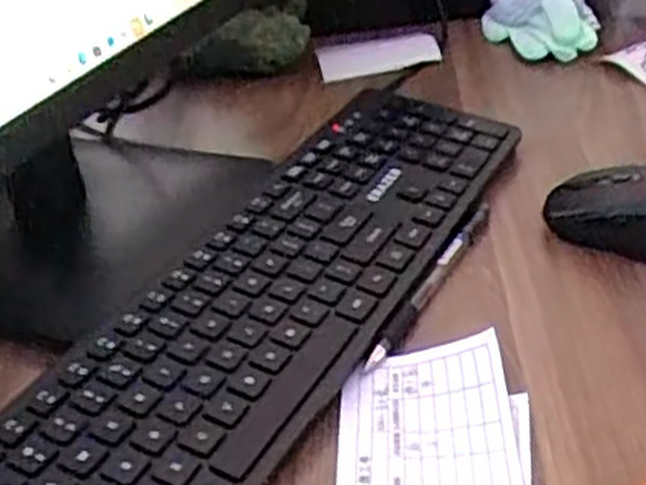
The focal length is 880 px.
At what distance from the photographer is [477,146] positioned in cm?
58.4

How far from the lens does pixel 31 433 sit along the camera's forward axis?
0.385m

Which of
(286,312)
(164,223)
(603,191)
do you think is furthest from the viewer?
(164,223)

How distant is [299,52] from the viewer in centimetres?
78.2

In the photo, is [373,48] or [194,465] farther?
[373,48]

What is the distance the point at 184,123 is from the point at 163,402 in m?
0.365

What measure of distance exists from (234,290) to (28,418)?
0.398 ft

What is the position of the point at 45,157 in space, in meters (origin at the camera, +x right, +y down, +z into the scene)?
(-0.165, -0.051, 0.526)

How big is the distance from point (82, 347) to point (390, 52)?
43.3 centimetres

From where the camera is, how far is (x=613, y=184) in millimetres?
502

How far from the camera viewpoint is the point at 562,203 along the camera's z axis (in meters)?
0.506

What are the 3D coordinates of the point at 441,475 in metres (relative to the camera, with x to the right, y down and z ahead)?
(0.051, 0.100, 0.376)

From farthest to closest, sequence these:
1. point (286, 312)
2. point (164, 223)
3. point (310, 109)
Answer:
point (310, 109), point (164, 223), point (286, 312)

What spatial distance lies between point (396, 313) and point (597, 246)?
5.05 inches

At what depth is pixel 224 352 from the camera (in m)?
0.427

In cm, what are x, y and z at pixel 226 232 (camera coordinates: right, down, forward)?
(-5.5, -0.6, 50.3)

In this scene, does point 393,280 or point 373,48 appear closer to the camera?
point 393,280

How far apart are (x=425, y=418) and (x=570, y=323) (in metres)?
0.102

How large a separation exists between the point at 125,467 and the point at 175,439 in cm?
2.5

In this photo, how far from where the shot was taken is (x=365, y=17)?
2.600 ft

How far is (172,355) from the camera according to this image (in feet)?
1.402

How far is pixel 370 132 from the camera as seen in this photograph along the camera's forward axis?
60.0 centimetres
